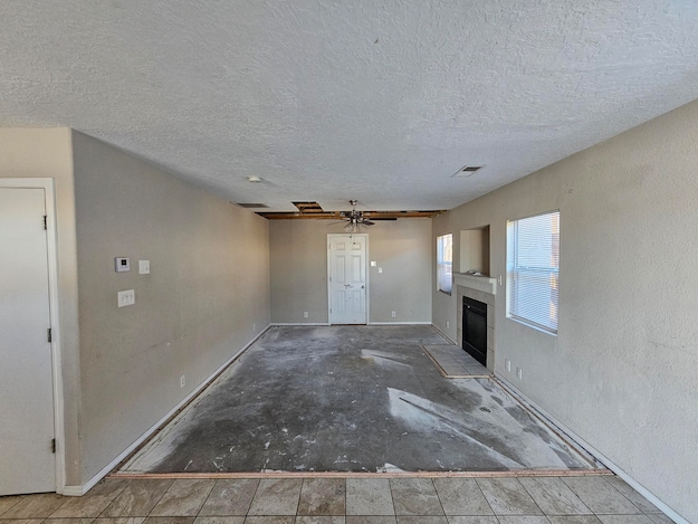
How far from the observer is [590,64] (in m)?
1.25

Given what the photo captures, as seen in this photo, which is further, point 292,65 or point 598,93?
point 598,93

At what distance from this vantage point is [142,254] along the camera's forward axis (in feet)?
8.05

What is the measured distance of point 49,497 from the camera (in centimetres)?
185

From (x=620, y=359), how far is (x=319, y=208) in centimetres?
439

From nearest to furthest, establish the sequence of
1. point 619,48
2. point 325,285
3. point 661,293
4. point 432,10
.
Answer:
point 432,10
point 619,48
point 661,293
point 325,285

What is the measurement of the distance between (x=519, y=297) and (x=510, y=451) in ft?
5.42

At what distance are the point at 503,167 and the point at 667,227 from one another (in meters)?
1.28

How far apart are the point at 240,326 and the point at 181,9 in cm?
442

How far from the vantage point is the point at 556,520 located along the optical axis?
169 cm

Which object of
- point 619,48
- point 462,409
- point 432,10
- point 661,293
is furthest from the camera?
point 462,409

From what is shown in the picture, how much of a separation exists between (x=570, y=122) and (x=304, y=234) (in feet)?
17.6

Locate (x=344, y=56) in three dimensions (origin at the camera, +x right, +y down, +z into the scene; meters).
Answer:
(-0.02, -0.85, 1.18)

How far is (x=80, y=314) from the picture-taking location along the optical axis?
190 centimetres

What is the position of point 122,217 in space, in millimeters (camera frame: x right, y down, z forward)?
(-1795, -352, 2231)

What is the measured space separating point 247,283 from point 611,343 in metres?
4.79

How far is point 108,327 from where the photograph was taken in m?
2.10

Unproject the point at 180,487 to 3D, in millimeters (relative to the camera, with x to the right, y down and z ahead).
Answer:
(-1158, 1546, 1924)

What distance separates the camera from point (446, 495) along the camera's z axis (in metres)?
1.86

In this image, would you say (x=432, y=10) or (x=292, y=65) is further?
(x=292, y=65)

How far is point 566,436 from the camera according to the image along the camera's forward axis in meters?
2.43

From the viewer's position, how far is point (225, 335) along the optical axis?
161 inches

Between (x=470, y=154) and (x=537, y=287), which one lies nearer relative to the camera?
(x=470, y=154)
